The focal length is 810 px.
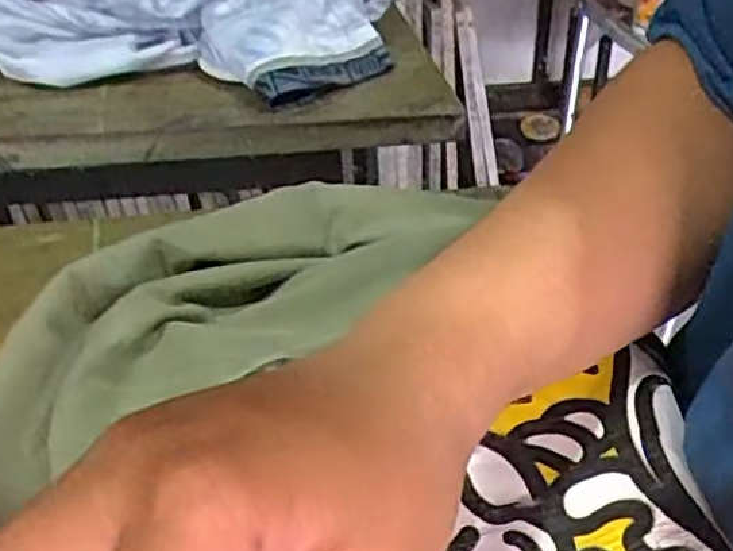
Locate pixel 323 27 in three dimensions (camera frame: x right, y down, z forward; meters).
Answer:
(-0.022, -0.156, 0.563)

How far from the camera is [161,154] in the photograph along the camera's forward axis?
0.502m

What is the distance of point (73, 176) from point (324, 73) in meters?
0.155

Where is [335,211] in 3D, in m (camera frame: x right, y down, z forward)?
(-0.011, -0.025, 0.351)

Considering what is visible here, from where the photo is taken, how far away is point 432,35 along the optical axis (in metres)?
1.912

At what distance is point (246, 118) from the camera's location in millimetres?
505

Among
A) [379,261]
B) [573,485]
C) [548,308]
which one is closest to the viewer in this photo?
[548,308]

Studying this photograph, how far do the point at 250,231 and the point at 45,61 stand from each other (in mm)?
263

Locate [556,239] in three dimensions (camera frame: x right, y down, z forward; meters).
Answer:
(0.056, -0.011, 0.237)

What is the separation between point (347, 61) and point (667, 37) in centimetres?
28.1

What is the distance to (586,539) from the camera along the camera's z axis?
0.233 metres

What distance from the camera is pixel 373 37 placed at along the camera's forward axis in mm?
578

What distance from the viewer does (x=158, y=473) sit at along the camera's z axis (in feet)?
0.540

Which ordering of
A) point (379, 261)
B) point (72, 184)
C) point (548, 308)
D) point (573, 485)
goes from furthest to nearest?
point (72, 184), point (379, 261), point (573, 485), point (548, 308)

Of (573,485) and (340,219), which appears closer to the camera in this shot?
(573,485)

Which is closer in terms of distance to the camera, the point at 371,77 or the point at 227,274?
the point at 227,274

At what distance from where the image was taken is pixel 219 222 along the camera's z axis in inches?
13.35

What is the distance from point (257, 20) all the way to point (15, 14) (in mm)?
136

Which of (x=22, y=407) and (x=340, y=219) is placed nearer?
(x=22, y=407)

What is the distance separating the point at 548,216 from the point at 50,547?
0.156m

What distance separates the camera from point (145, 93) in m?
0.527

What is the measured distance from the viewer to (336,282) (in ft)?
1.088
